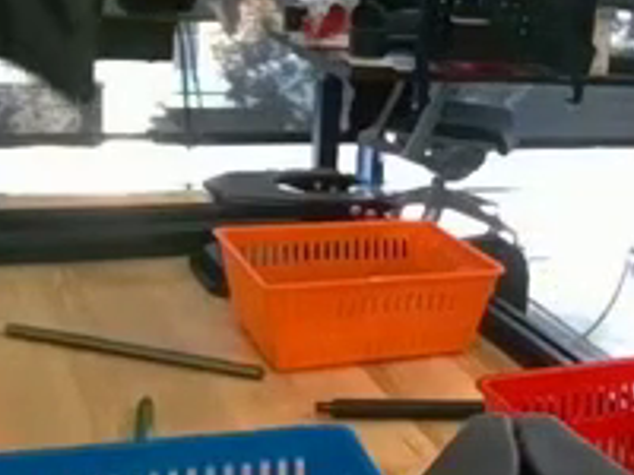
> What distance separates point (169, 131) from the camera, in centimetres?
374.7 centimetres
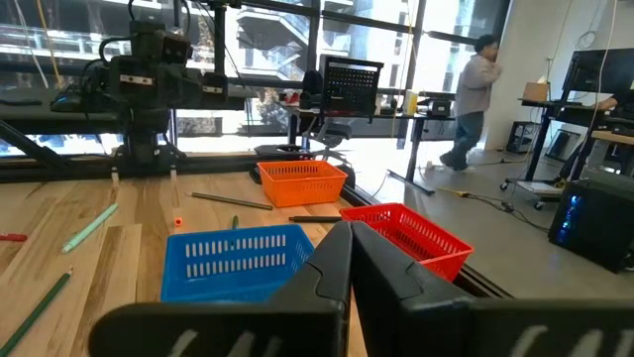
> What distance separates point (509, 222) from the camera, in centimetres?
273.6 centimetres
